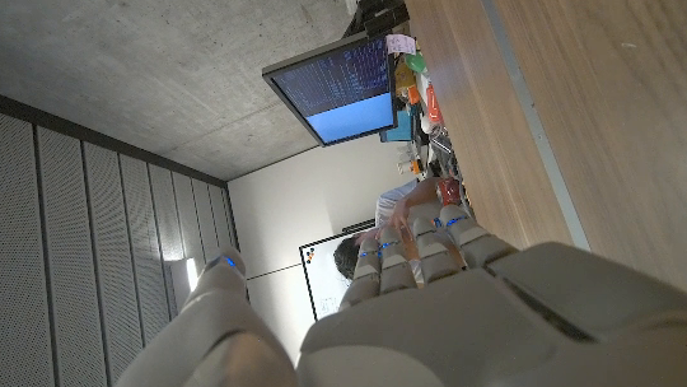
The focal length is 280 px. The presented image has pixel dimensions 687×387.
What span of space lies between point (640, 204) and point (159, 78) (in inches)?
64.33

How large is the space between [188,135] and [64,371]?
4.226 ft

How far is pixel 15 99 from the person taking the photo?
1.181 m

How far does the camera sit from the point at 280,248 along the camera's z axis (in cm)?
238.1

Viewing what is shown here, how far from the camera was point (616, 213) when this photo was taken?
19.7cm

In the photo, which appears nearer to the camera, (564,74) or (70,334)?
(564,74)

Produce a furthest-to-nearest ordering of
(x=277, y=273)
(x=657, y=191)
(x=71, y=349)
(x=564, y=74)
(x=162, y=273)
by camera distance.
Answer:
(x=277, y=273), (x=162, y=273), (x=71, y=349), (x=564, y=74), (x=657, y=191)

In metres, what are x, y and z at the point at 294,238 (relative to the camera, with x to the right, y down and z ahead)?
(-0.427, 0.362, 2.373)

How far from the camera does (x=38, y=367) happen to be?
0.952 m

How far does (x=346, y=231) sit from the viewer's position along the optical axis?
206.2cm

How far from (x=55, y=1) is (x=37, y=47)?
0.768 feet

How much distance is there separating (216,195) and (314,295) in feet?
3.909

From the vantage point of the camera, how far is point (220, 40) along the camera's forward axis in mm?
1255

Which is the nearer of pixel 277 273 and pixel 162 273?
pixel 162 273

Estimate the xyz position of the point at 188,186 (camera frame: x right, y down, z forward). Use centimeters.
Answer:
(-119.1, -4.6, 209.5)

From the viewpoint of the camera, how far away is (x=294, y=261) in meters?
2.337

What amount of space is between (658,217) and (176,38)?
146.2 centimetres

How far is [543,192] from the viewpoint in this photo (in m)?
0.277

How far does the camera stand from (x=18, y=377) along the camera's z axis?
2.923 feet

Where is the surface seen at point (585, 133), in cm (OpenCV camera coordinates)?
(16.3, -3.6, 20.9)

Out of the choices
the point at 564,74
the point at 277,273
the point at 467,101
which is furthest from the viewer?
the point at 277,273

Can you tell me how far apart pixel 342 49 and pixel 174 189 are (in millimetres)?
1697

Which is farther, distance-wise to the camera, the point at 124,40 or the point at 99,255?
the point at 99,255
